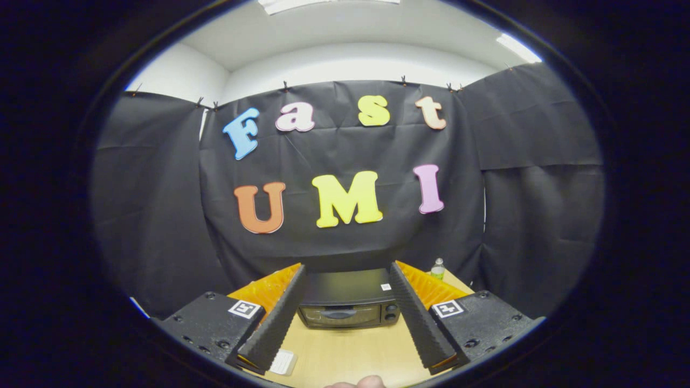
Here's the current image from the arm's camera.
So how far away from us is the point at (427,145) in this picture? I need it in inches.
Roughly 38.3 in

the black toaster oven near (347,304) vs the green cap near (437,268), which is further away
The green cap

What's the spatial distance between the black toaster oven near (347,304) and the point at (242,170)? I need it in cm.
Roughly 93.2 cm

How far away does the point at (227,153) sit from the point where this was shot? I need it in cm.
Roughly 86.5 cm

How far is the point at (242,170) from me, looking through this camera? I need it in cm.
Roughly 87.0 cm

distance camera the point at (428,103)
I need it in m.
Roughly 1.000 m

